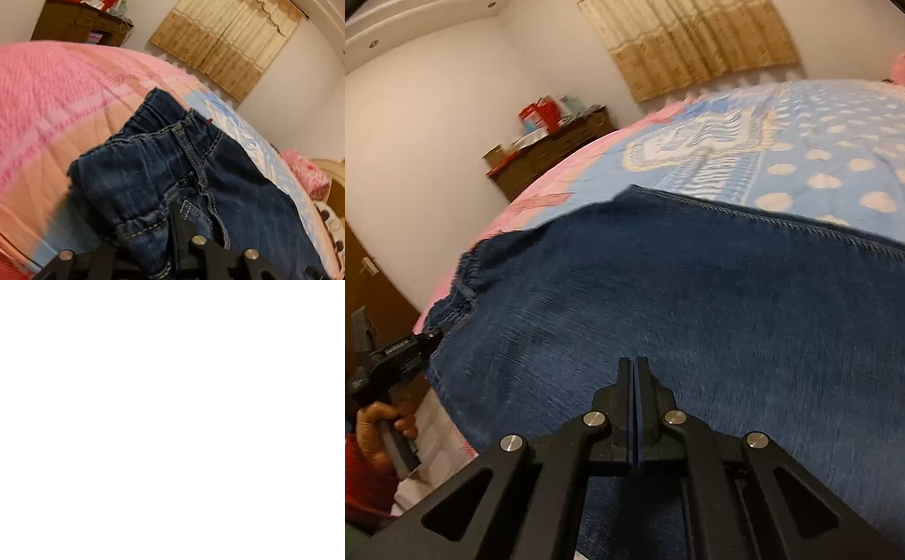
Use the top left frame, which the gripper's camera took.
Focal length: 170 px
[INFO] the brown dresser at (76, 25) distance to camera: 114.2 cm
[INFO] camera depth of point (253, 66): 196.9 cm
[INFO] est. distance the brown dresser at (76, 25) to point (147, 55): 126.3 cm
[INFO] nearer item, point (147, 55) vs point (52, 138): point (52, 138)
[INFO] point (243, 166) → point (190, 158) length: 9.5 cm
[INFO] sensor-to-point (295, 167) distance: 121.9 cm
